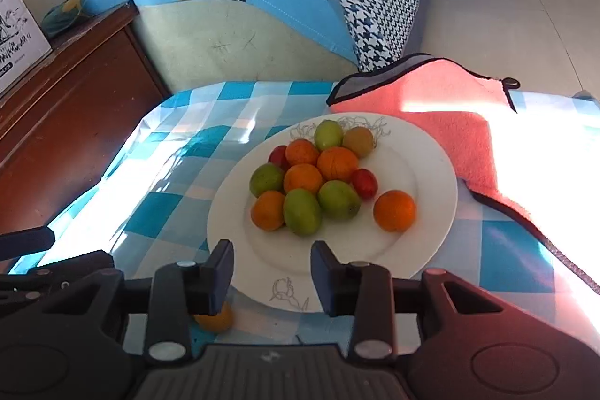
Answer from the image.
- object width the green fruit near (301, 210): 2.7 cm
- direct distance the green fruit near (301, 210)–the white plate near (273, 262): 4.5 cm
